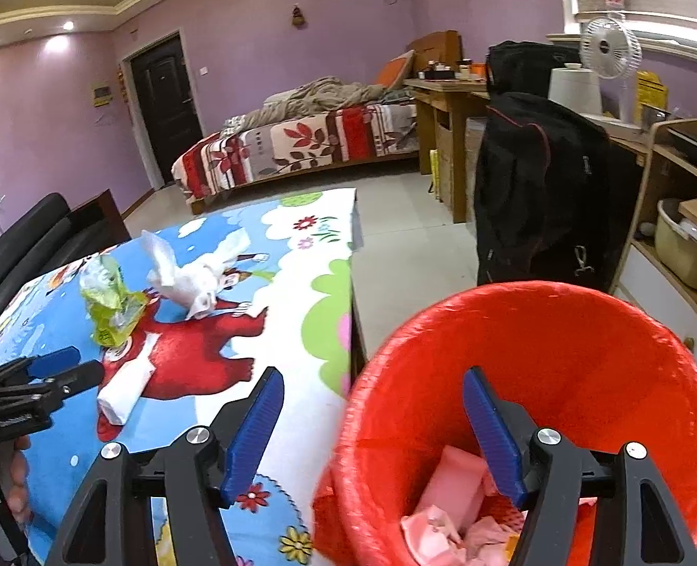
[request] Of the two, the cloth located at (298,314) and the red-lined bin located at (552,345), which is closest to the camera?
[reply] Going with the red-lined bin.
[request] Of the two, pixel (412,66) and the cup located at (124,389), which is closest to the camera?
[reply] Going with the cup located at (124,389).
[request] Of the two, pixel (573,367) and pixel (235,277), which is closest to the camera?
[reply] Going with pixel (573,367).
